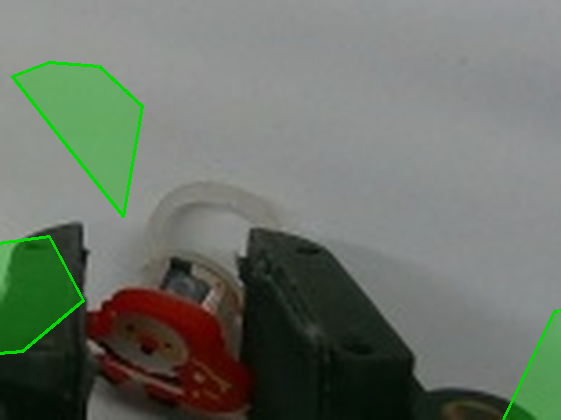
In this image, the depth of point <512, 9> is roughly 138 mm.
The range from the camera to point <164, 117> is 128 mm.
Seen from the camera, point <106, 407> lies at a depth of 113 mm.
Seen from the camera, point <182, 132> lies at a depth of 127 mm.
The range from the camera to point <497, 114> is 132 mm.
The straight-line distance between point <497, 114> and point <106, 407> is 75 mm.
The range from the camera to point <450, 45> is 136 mm.
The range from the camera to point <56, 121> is 126 mm.
